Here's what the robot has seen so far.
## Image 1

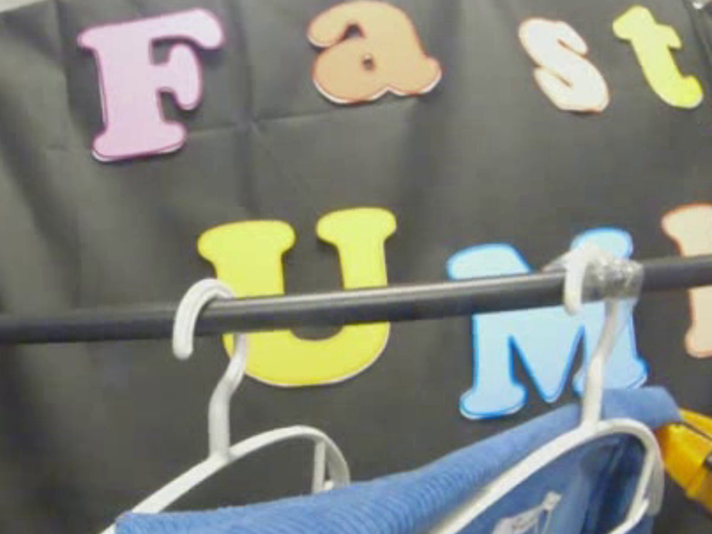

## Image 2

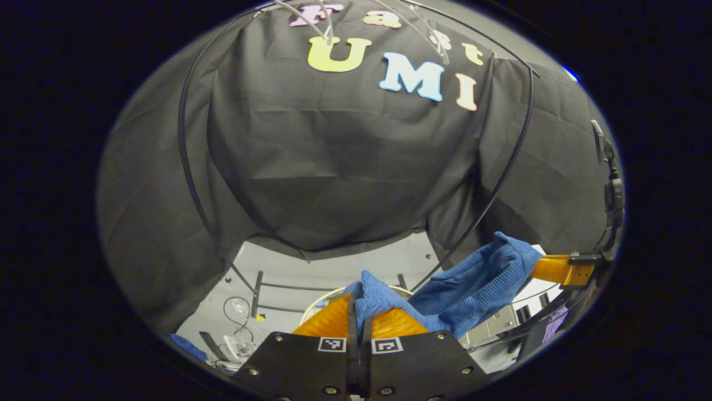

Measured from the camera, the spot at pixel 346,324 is 0.083 m away.
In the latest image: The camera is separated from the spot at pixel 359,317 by 0.092 m.
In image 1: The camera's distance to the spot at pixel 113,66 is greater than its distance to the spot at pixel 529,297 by 0.689 m.
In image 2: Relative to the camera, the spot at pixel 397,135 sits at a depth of 0.409 m.
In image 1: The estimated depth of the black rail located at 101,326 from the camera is 0.254 m.
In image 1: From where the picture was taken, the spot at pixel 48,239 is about 0.916 m away.
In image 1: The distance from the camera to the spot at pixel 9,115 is 0.916 m.
